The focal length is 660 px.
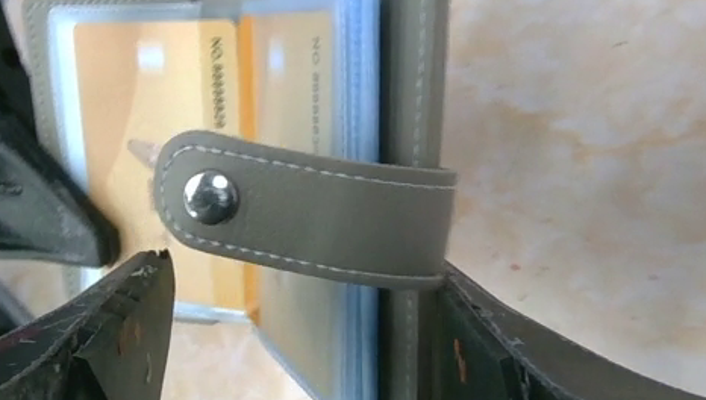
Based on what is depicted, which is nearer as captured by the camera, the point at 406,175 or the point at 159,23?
the point at 406,175

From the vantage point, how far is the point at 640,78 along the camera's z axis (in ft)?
0.91

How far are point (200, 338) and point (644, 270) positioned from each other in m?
0.26

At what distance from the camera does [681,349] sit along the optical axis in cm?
25.4

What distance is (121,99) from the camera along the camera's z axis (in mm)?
188

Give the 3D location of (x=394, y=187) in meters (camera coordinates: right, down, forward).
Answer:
(0.006, -0.002, 0.107)

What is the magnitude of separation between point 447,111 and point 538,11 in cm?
6.2

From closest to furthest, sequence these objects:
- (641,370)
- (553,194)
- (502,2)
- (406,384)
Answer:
(406,384) → (641,370) → (553,194) → (502,2)

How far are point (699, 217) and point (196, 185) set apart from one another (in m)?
0.22

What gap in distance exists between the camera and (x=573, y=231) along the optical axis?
0.28 m

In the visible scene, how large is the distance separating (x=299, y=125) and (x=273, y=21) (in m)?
0.03

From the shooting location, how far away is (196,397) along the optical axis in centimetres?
39.7

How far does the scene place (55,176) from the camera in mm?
197

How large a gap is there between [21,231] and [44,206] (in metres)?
0.02

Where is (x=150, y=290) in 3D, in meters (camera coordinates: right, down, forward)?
(-0.039, 0.017, 0.125)

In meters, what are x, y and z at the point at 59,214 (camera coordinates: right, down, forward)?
(-0.091, 0.004, 0.197)

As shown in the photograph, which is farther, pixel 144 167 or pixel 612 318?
pixel 612 318

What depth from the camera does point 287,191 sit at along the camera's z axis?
10.8cm

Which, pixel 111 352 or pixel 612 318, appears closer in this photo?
pixel 111 352

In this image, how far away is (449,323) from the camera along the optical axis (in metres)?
0.11

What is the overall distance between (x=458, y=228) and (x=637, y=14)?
12.0 cm

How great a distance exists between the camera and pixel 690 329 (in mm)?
253

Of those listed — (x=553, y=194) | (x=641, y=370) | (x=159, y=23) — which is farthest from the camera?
(x=553, y=194)
